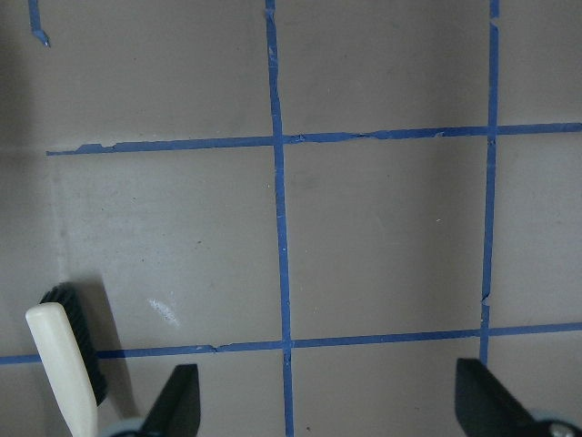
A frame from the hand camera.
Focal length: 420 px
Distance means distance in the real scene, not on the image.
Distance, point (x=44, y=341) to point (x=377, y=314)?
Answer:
around 36.2 cm
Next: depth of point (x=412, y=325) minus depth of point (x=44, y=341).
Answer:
around 7.6 cm
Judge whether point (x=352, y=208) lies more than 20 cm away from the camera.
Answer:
yes
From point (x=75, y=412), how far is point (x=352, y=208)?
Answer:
around 37.0 cm
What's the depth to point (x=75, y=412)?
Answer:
around 44.4 cm
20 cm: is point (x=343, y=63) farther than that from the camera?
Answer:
yes
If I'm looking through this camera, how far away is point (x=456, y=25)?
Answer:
around 44.8 cm
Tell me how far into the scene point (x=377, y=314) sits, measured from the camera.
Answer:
around 50.2 cm
